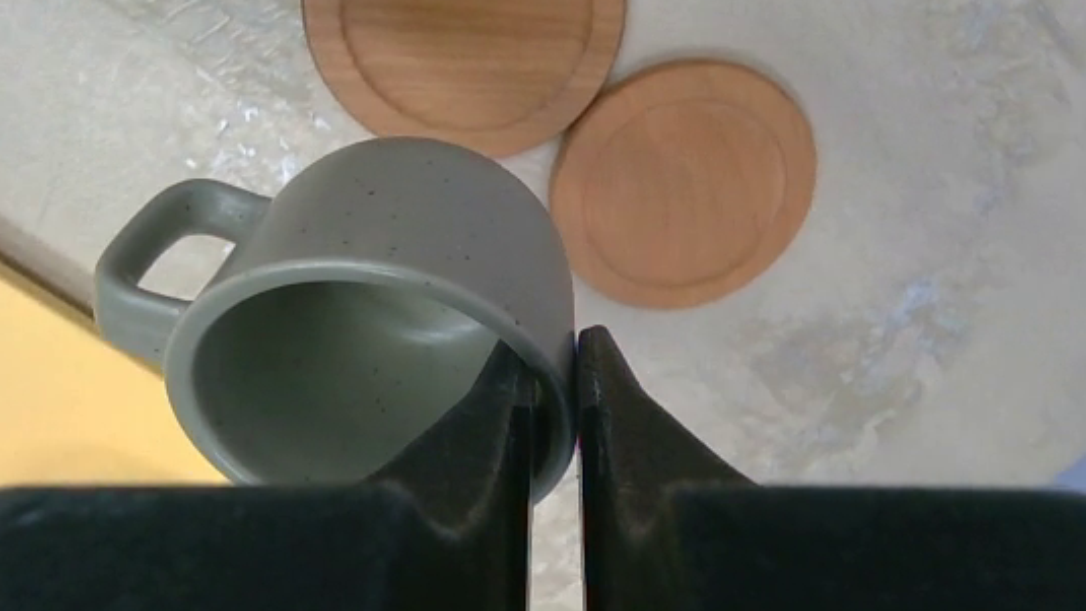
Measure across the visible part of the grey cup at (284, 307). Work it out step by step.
Real span ≈ 7.9 cm
Endpoints: (96, 294), (572, 328)
Apparent span = √((572 − 96)² + (328 − 294)²) = 477 px
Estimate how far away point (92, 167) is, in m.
0.233
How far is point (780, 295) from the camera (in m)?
0.298
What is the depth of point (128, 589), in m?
0.032
